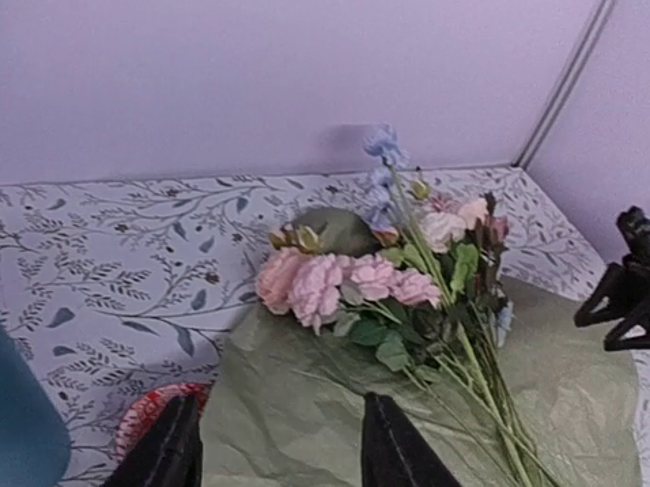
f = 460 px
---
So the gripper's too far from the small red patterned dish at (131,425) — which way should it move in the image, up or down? Down.
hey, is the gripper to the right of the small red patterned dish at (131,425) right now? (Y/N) Y.
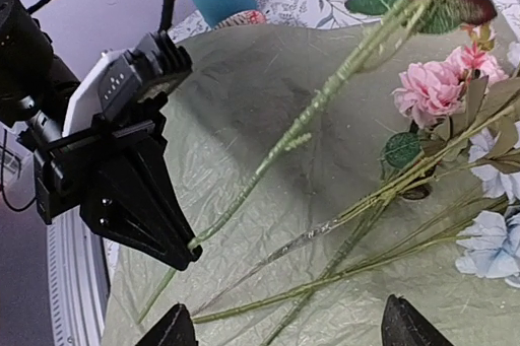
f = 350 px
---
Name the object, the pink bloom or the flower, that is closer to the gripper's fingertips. The flower.
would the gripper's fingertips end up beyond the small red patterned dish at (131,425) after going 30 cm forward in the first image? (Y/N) Y.
